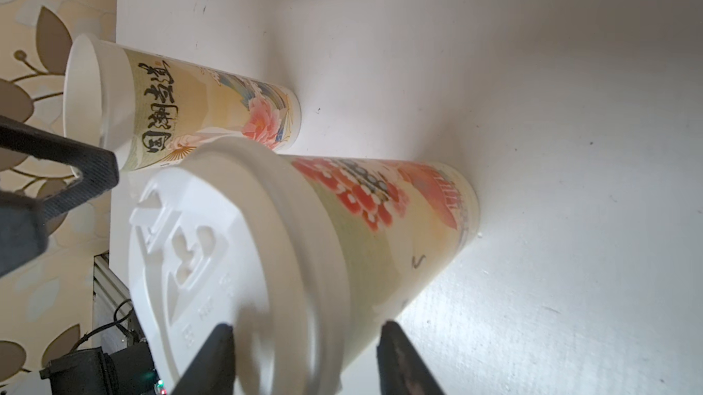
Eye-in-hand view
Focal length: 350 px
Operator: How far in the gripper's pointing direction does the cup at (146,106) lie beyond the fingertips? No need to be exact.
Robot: Something like 14 cm.
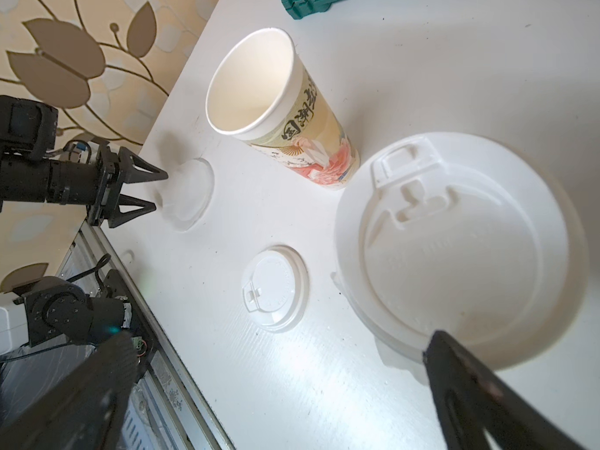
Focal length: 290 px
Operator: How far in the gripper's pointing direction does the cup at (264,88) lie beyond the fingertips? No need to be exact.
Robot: Something like 19 cm.
